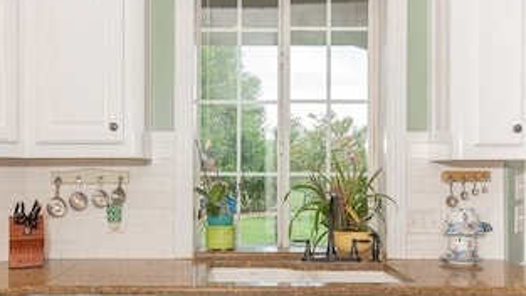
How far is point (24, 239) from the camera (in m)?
2.350
